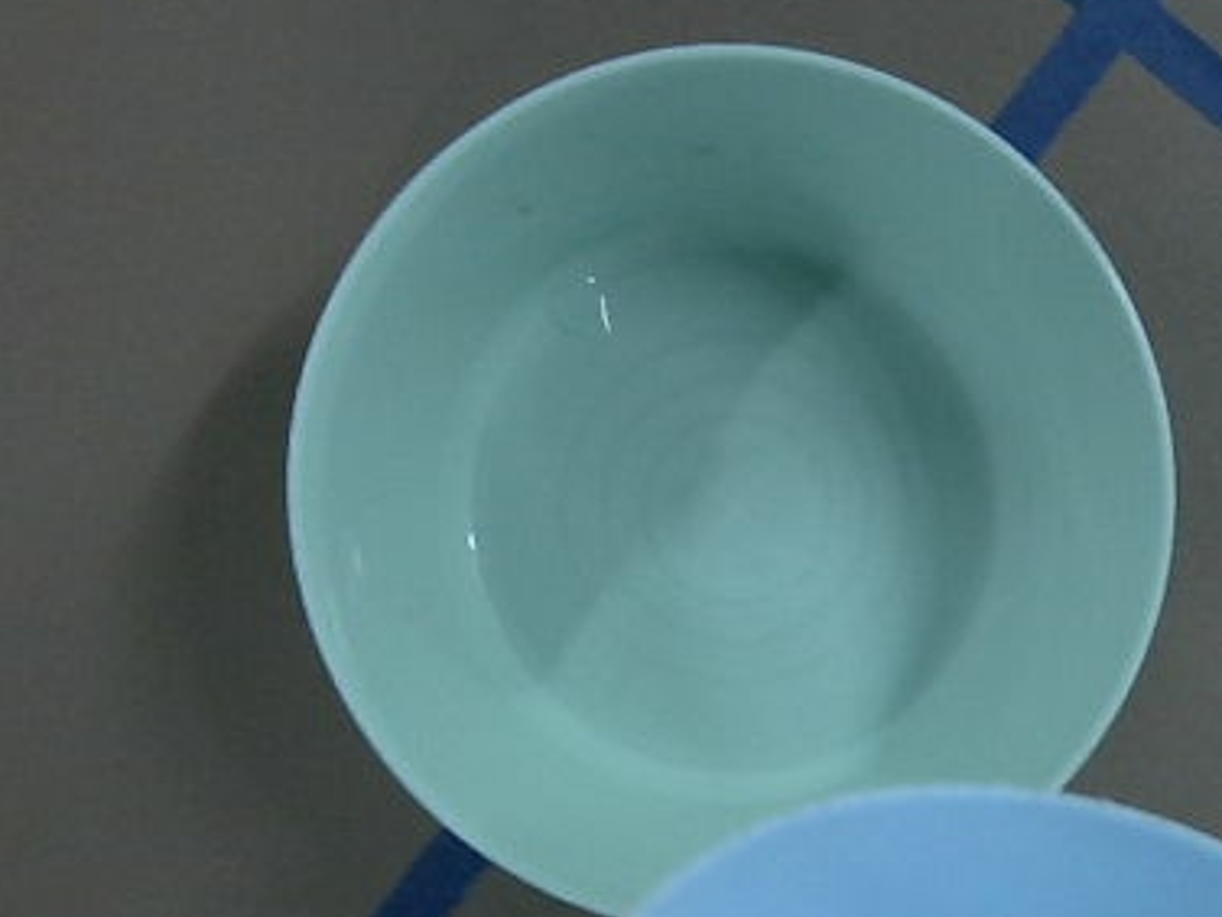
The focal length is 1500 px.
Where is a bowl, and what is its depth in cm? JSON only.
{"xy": [732, 463], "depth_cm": 24.5}
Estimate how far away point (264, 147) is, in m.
0.242
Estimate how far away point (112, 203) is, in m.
0.240
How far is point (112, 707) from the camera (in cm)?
24.1
